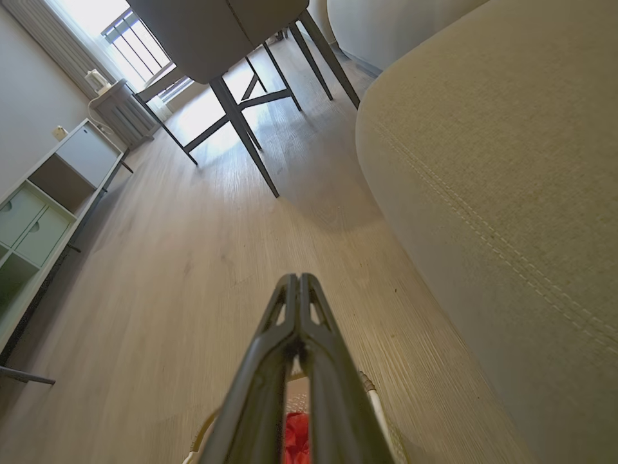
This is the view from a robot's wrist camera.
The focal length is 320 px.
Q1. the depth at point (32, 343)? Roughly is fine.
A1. Looks like 1438 millimetres.

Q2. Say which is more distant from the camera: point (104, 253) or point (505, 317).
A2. It would be point (104, 253).

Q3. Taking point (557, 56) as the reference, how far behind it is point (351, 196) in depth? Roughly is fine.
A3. By about 636 millimetres.

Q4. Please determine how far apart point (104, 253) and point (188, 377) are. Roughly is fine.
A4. roughly 1278 millimetres

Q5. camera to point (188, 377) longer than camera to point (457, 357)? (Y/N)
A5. Y

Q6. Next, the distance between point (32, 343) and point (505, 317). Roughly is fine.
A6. Looks like 1969 millimetres.

